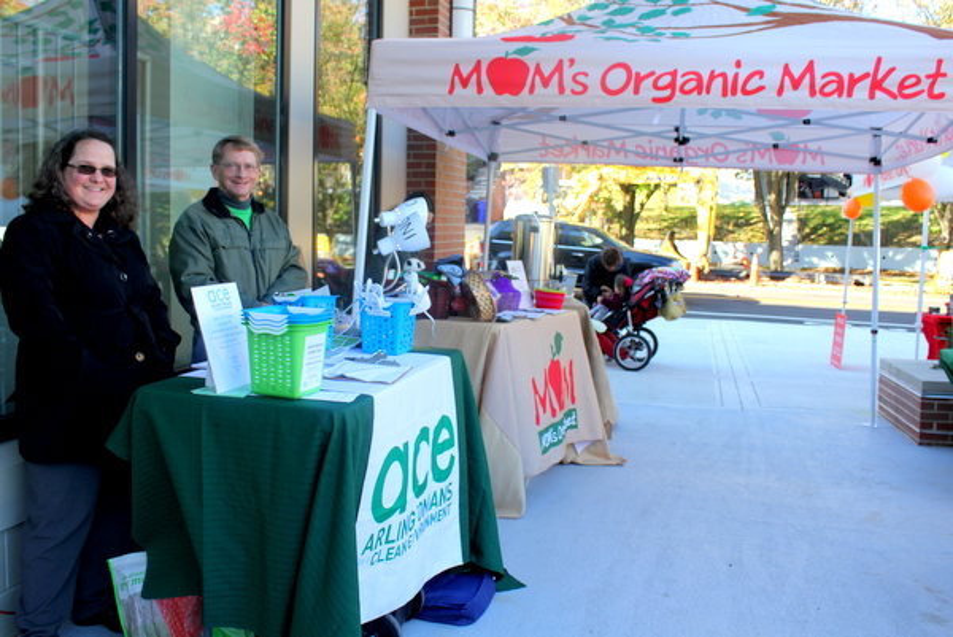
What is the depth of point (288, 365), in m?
2.385
